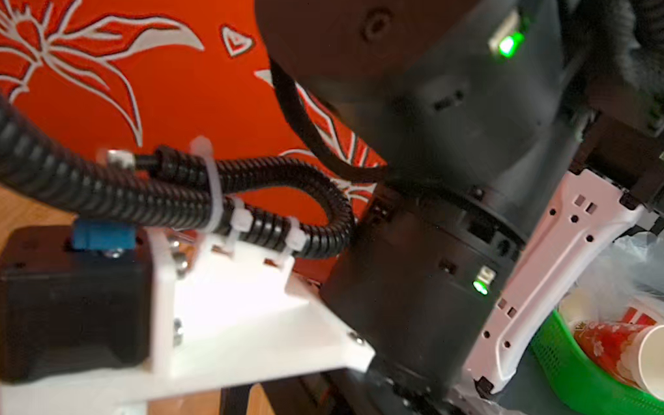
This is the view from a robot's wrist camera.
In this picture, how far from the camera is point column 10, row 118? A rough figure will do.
Roughly 7cm

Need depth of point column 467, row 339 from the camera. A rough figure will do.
Roughly 15cm

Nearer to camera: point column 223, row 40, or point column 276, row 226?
Point column 276, row 226

